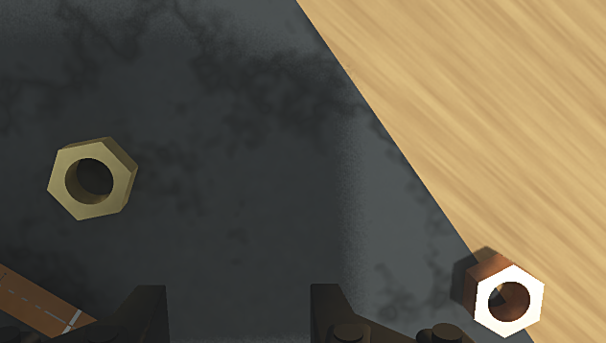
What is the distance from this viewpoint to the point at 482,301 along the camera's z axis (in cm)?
13.8

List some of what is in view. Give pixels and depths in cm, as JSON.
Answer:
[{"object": "nut", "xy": [77, 194], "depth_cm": 12.8}]

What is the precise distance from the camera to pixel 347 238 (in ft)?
0.46

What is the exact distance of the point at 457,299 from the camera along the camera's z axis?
5.79 inches

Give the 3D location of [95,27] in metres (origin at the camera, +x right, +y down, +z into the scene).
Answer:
(-0.046, -0.032, 0.126)

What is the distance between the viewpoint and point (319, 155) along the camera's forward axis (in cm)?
13.6

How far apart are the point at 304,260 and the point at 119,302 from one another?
0.151 ft

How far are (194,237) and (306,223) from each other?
2.7 cm

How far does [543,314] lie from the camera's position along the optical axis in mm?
150

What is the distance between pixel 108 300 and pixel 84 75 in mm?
54

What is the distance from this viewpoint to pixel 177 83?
0.13 meters

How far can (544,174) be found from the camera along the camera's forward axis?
0.468 ft

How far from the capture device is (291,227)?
0.14 metres

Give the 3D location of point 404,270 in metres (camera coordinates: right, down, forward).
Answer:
(0.025, 0.025, 0.144)
